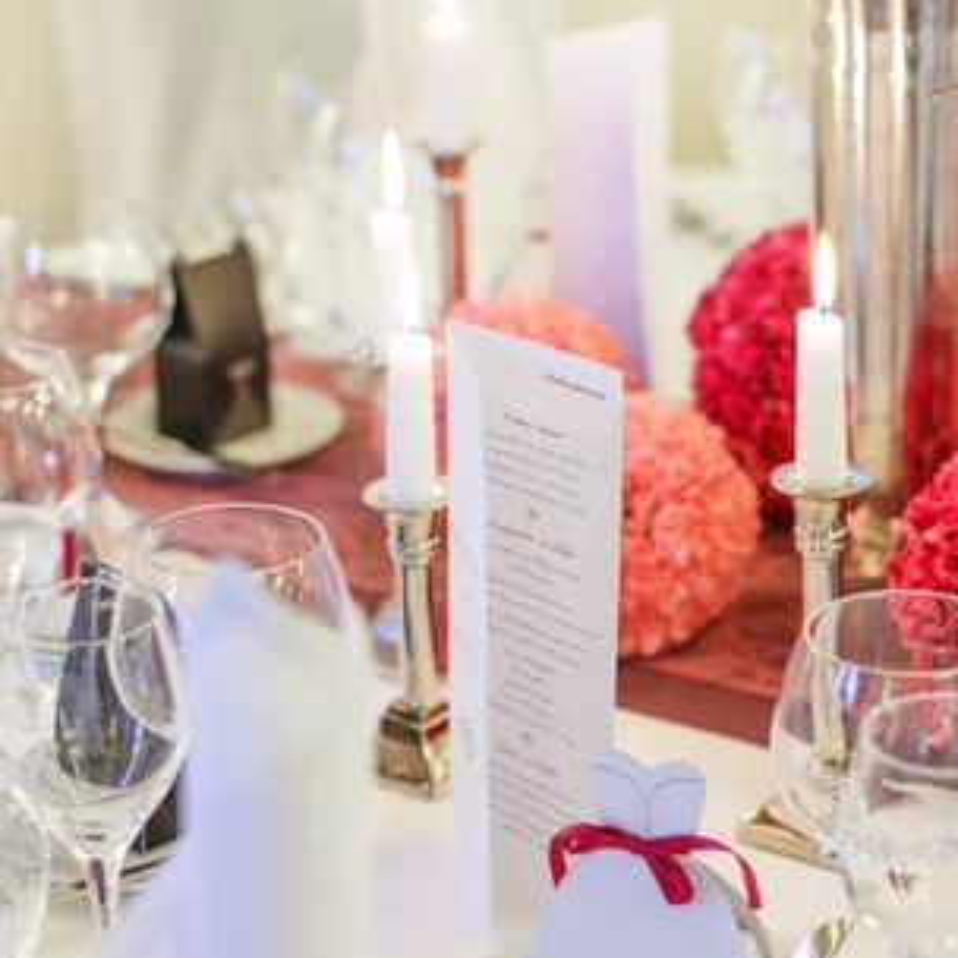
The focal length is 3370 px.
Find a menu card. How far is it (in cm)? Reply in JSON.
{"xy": [530, 600], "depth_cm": 123.4}
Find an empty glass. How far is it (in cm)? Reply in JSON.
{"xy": [827, 732], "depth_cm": 116.7}
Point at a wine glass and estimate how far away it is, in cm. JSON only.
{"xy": [940, 880], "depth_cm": 107.6}
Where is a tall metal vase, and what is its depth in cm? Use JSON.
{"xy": [912, 14], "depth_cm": 143.9}
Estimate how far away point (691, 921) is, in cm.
115.6
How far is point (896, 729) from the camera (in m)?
1.096
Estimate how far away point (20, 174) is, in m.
2.733
